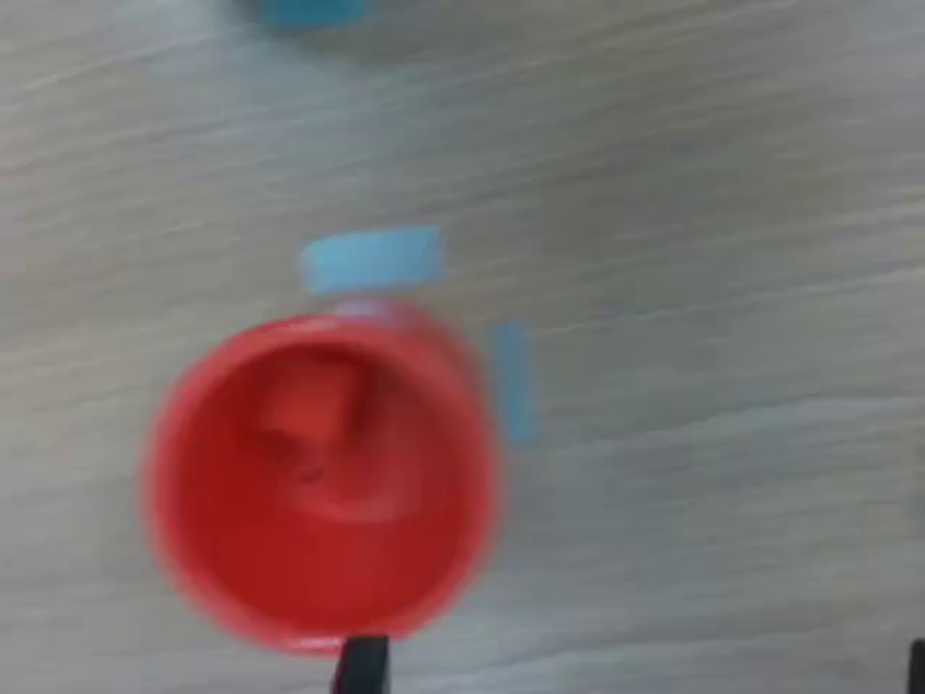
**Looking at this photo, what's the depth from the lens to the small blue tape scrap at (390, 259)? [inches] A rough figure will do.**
It's about 12 inches away.

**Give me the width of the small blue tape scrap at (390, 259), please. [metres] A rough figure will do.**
It's about 0.02 metres across.

